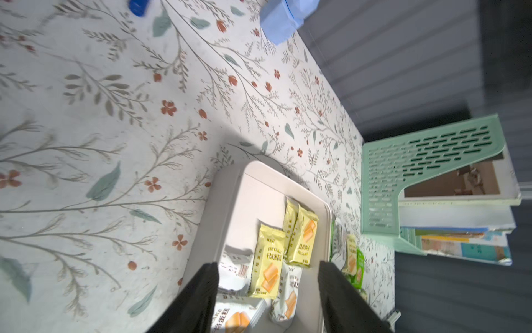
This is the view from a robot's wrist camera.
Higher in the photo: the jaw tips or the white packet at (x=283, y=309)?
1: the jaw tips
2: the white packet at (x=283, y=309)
1
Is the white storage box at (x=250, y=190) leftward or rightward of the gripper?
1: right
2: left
2
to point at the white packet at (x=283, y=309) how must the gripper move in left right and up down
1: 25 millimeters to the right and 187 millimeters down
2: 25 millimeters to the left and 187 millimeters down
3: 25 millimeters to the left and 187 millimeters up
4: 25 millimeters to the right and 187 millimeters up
1
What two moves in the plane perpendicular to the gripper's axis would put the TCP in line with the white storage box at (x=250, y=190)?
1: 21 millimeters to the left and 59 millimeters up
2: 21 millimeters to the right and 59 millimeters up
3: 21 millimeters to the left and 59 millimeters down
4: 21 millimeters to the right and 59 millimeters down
3
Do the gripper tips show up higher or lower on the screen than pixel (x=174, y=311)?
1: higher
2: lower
1
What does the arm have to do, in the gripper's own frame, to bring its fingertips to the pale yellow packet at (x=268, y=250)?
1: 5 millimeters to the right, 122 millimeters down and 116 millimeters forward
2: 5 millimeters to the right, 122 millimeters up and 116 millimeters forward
1
